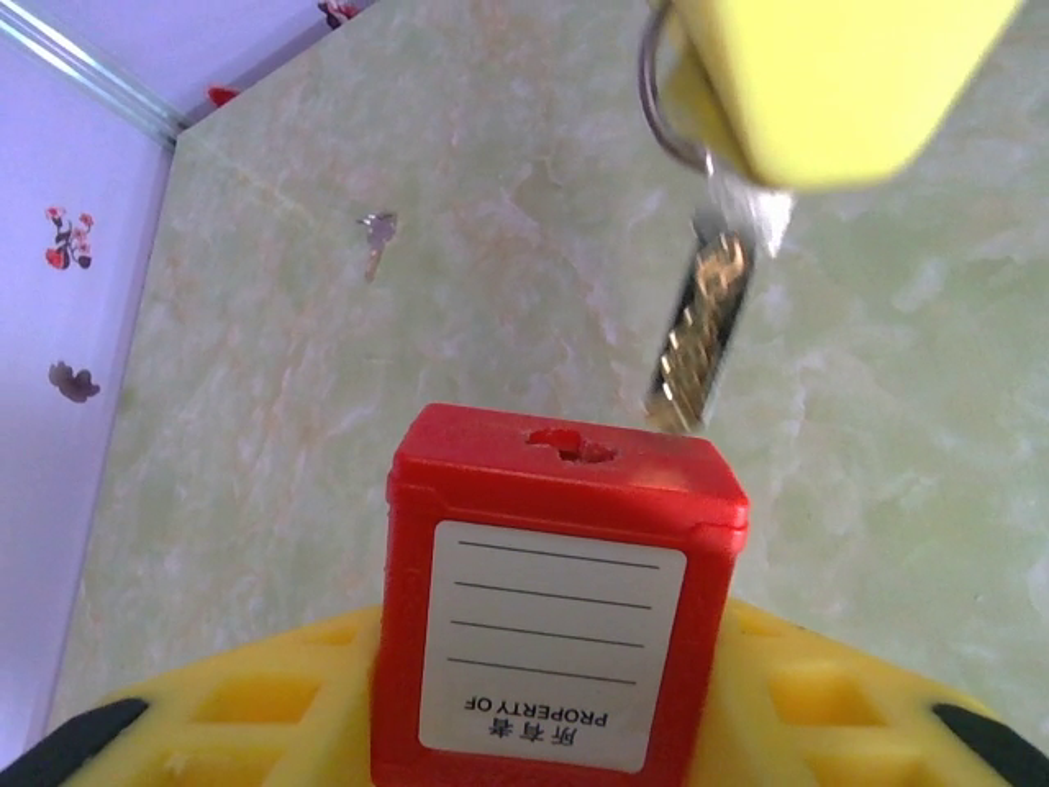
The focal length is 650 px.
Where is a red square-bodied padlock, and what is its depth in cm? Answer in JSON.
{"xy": [563, 556], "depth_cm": 6.8}
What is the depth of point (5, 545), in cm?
49.6
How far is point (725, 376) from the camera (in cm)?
28.7
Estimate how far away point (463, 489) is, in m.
0.067
